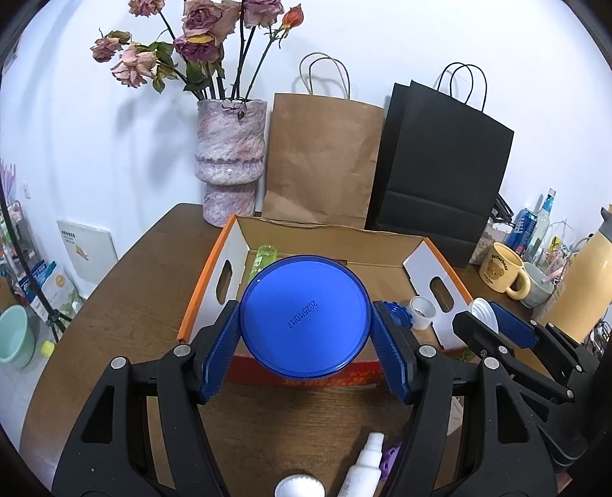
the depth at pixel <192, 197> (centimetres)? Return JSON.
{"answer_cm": 51.4}
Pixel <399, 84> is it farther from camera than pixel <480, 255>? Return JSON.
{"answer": false}
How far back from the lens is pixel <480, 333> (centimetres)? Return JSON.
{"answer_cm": 11.0}
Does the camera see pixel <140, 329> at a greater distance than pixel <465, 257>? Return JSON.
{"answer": false}
